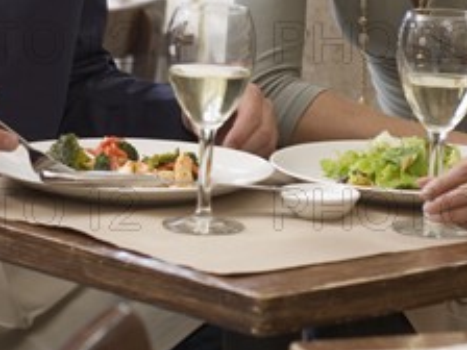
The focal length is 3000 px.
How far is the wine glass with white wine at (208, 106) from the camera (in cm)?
267.8
